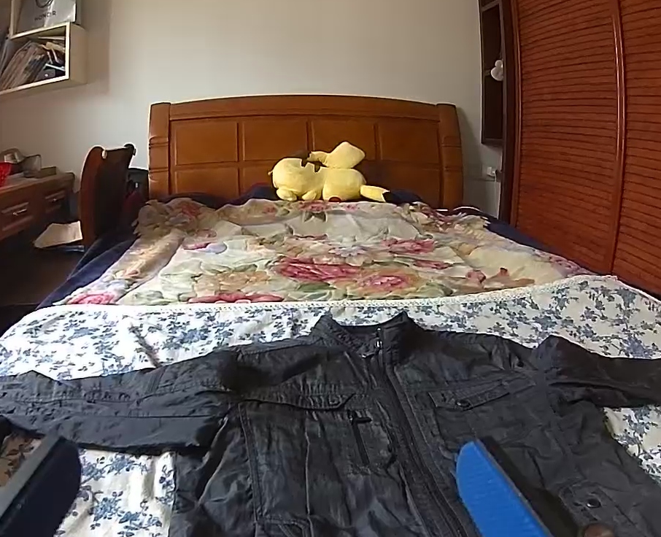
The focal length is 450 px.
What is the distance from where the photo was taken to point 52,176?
5.910 ft

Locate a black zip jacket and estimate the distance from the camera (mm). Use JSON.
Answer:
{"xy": [349, 484], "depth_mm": 409}

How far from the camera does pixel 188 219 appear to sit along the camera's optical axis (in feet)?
5.287

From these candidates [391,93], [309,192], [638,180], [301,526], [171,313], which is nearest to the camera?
[301,526]

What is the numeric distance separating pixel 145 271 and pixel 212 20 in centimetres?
141.9

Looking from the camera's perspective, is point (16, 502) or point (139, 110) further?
point (139, 110)

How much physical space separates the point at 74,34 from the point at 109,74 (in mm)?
286

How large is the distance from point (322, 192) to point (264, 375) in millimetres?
1312

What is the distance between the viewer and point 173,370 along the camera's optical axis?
1.865 feet

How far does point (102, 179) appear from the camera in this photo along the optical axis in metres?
1.300

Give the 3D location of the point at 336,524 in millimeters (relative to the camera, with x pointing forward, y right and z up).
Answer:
(364, 12, -234)

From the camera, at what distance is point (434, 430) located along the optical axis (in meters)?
0.508

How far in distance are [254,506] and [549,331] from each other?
66.0cm

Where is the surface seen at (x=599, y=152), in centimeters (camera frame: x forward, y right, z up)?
(121.0, 86.5, 38.2)

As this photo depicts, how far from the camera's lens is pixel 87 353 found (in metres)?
0.657

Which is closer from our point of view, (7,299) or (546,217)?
(7,299)

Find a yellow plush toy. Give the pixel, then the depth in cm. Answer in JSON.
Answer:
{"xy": [323, 178], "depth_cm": 185.5}

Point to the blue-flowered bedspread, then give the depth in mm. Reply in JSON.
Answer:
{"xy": [101, 528], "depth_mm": 325}

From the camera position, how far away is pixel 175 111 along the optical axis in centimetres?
191.5

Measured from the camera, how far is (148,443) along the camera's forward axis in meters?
0.436
